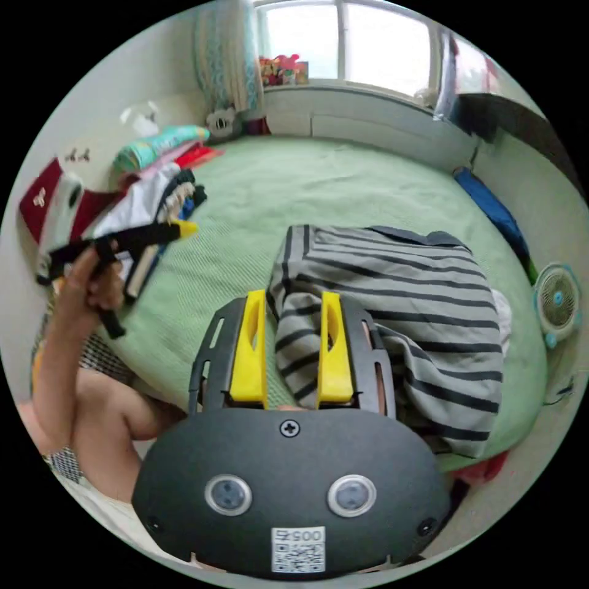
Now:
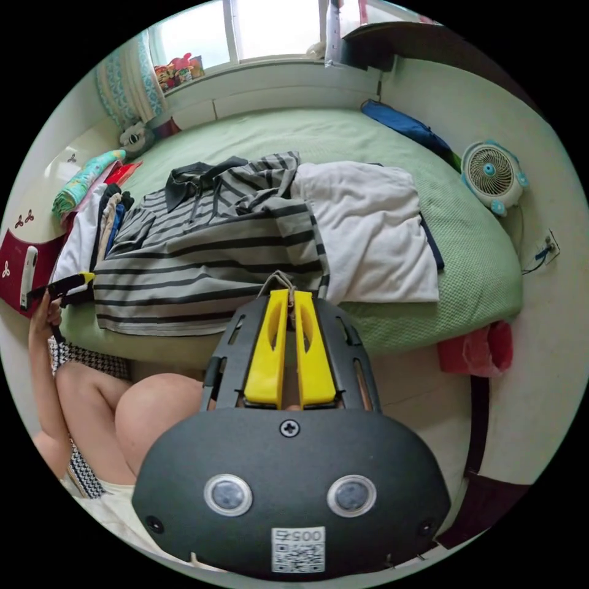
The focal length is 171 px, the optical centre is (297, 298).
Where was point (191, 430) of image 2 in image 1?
on the gripper
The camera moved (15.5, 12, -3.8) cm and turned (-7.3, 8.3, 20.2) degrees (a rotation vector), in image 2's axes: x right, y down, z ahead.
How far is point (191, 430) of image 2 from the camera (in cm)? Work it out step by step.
Same point in image 1: it moves with the camera, so can't triangulate
Depth ≈ 4.0 cm
